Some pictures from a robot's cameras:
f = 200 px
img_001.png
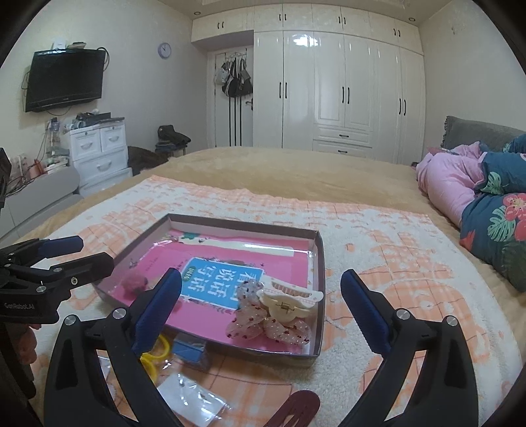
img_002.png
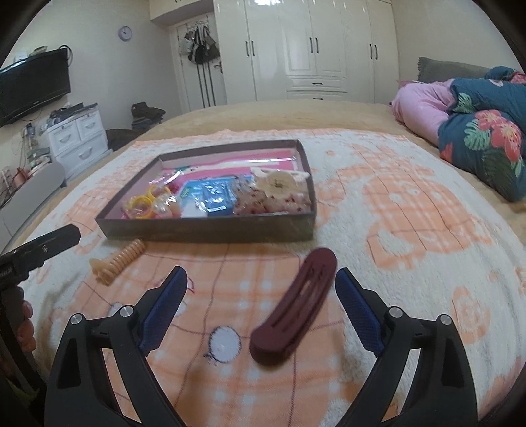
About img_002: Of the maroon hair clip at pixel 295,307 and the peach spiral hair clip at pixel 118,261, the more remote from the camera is the peach spiral hair clip.
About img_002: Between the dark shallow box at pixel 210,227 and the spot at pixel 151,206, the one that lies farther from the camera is the spot at pixel 151,206.
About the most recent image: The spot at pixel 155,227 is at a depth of 21.3 cm.
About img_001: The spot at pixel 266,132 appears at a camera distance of 251.1 cm.
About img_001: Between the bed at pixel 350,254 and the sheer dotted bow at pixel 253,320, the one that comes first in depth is the sheer dotted bow.
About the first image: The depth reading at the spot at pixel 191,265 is 30.2 cm.
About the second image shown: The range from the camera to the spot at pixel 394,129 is 60.4 cm.
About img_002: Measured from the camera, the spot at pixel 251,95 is 229.4 cm away.
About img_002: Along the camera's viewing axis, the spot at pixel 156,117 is 193.0 cm out.
